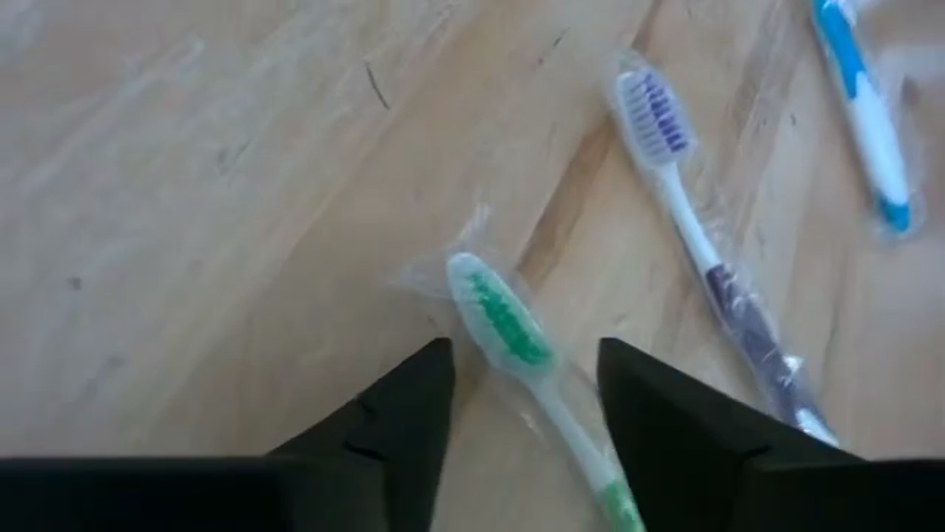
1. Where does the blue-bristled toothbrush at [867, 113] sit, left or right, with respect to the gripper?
right
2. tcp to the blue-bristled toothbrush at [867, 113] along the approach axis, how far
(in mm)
69 mm
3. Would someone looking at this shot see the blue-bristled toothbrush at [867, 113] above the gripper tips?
yes
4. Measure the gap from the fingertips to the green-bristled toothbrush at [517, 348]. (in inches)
0.7 in
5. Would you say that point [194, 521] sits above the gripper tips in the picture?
no
